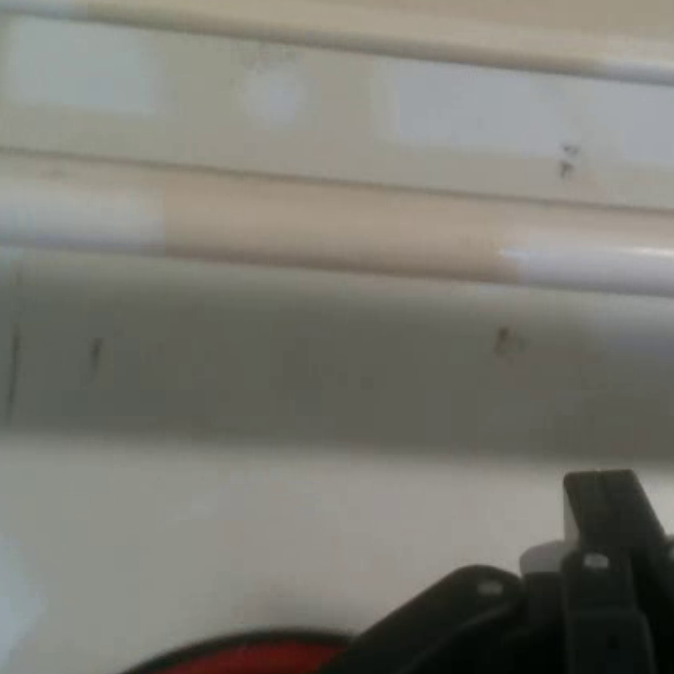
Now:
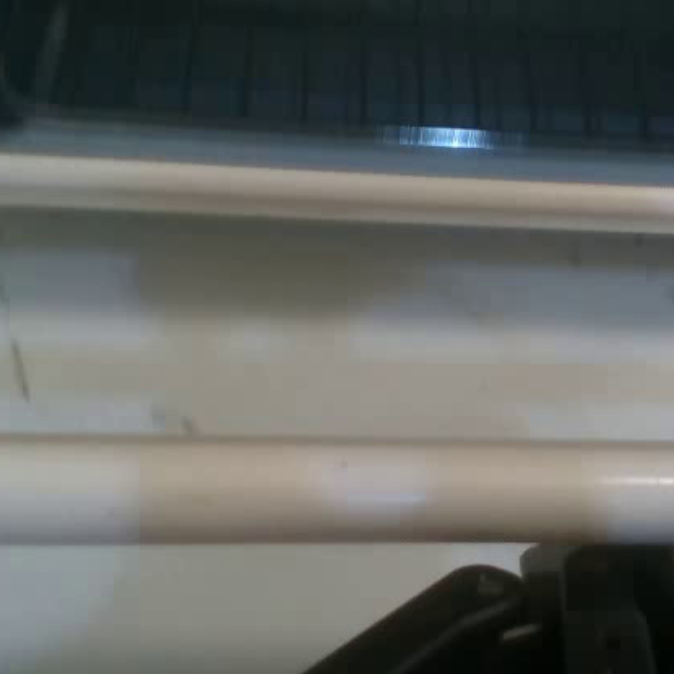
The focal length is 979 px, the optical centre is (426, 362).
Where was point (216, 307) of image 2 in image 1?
out of view
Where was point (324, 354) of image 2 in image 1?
out of view
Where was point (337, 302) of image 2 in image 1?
out of view
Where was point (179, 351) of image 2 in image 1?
out of view
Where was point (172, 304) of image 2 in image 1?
out of view
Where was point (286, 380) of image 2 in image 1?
out of view
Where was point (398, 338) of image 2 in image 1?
out of view
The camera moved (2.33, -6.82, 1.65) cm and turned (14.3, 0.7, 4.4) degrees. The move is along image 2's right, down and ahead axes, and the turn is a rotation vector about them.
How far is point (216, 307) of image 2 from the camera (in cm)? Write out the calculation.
Same point in image 1: out of view, so can't triangulate
Depth ≈ 36.0 cm
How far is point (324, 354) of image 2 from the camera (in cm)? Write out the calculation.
Same point in image 1: out of view, so can't triangulate
Depth ≈ 35.6 cm
